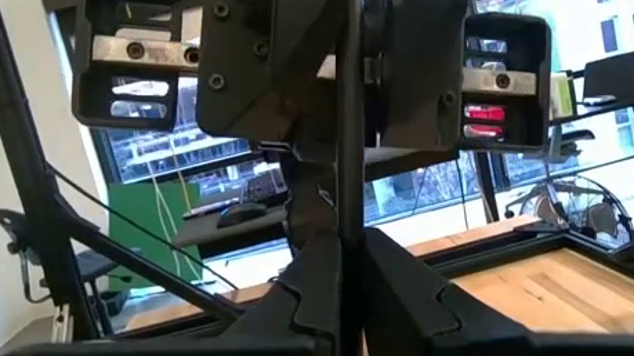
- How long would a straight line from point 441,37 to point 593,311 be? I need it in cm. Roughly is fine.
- 52 cm
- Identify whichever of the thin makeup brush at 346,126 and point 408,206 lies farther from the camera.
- Point 408,206
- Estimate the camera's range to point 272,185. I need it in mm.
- 1254 mm
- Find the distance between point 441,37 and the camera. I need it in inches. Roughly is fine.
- 4 in
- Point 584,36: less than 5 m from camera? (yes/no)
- Yes
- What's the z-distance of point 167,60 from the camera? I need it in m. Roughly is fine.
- 0.16 m
